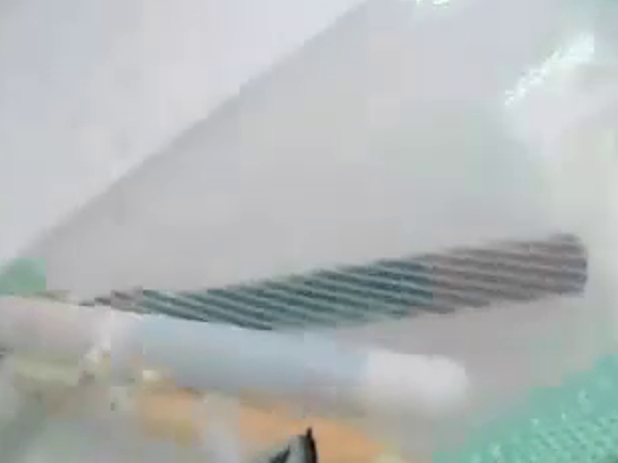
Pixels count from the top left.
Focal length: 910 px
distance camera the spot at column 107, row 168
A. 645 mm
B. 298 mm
B. 298 mm
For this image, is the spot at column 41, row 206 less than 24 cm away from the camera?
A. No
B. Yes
A. No
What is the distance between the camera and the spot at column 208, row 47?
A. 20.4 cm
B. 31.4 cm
B. 31.4 cm
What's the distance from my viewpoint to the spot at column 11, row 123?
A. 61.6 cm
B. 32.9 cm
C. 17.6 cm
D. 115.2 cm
B. 32.9 cm
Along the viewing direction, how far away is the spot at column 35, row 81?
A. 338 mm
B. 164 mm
A. 338 mm
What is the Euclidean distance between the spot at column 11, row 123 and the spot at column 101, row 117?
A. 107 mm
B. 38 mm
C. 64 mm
B. 38 mm
